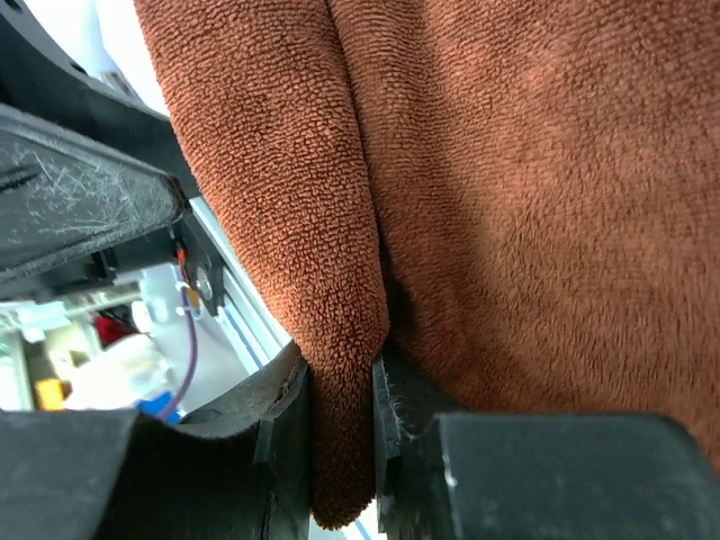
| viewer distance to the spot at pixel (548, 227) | 10.6 centimeters |
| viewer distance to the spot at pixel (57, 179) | 11.5 centimeters |
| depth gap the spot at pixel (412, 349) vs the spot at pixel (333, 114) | 2.0 centimeters |
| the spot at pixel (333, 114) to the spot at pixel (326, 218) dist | 2.7 centimeters |
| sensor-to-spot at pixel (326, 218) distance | 11.0 centimeters |
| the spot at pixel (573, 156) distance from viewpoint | 9.6 centimeters |
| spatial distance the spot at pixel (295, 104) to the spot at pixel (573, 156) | 6.6 centimeters |
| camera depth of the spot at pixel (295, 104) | 10.9 centimeters |
